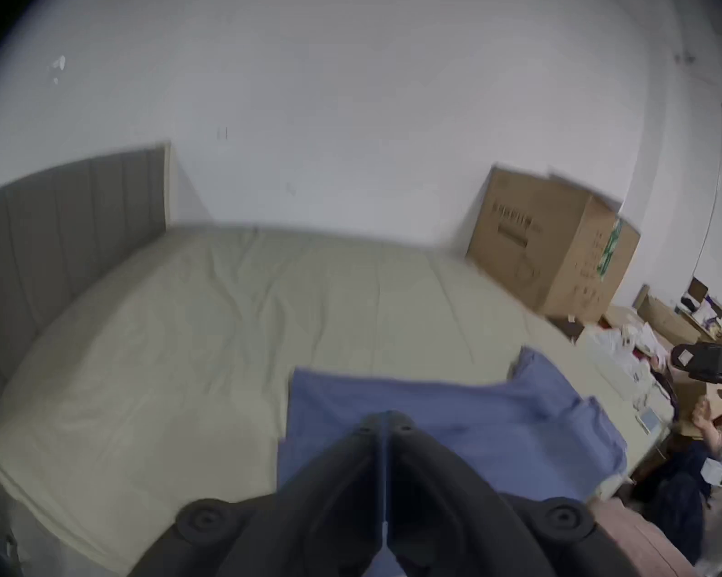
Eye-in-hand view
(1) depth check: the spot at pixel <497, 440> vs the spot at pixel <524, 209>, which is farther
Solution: The spot at pixel <524, 209>, it's more distant.
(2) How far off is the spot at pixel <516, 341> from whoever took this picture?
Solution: Depth: 613 millimetres.
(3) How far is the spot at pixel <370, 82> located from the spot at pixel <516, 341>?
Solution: It's about 1117 millimetres.
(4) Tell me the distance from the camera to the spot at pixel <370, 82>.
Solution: Depth: 868 millimetres.
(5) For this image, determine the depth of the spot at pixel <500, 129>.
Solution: Around 1015 millimetres.
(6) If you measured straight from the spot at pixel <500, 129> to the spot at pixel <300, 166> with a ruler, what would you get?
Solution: roughly 979 millimetres
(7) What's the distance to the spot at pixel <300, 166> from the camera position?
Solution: Somewhere near 1012 millimetres.
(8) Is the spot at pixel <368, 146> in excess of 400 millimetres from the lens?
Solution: Yes
